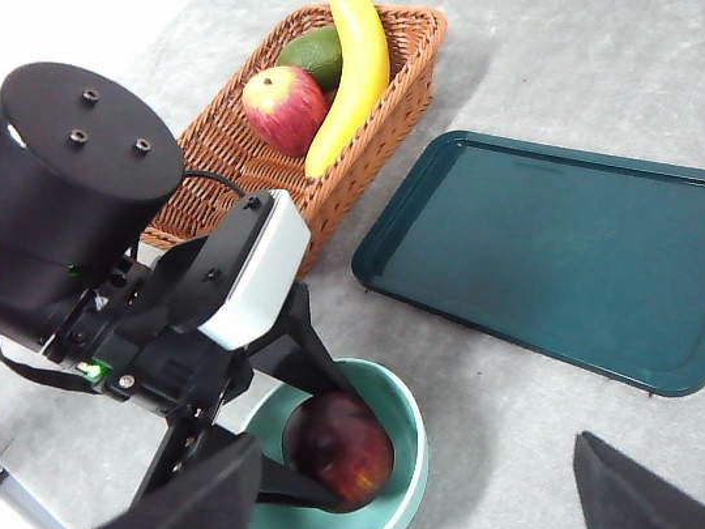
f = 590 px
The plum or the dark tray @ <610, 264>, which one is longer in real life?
the dark tray
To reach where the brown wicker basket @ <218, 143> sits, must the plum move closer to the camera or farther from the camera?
farther
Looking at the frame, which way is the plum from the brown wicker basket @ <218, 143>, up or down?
down
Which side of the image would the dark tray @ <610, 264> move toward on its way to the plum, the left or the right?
left
